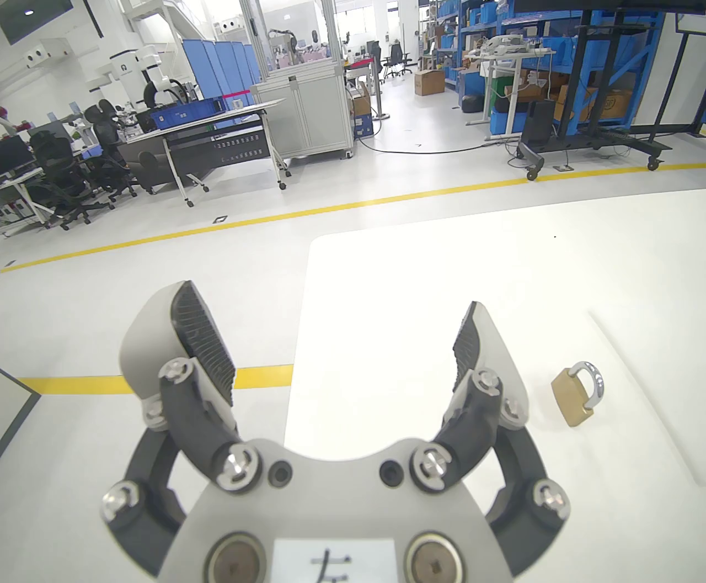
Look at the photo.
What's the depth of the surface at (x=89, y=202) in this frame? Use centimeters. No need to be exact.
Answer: Depth: 353 cm.
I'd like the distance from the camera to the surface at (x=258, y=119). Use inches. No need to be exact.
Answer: I'd estimate 98 in.
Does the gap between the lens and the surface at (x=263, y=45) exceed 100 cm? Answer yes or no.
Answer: Yes
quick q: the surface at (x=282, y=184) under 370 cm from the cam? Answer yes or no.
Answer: Yes
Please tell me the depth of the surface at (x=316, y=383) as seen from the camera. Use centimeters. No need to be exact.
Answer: About 31 cm from the camera.
